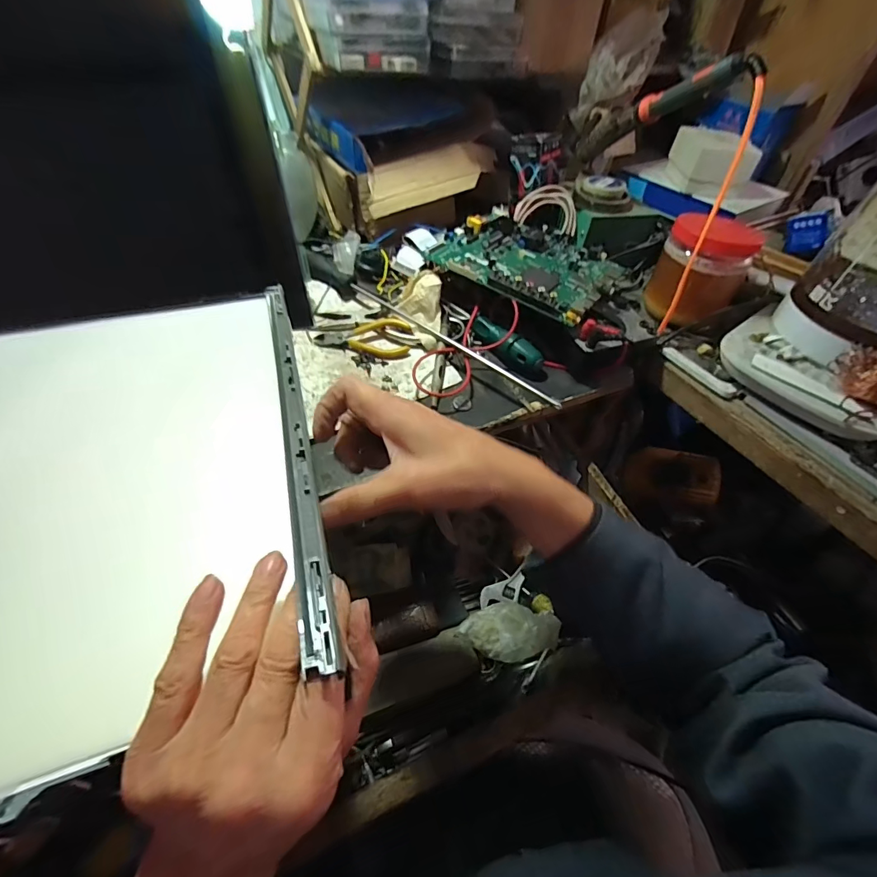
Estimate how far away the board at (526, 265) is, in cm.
53.4
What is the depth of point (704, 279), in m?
0.479
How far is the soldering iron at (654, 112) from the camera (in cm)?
49.9
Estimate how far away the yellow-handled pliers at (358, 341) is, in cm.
50.3
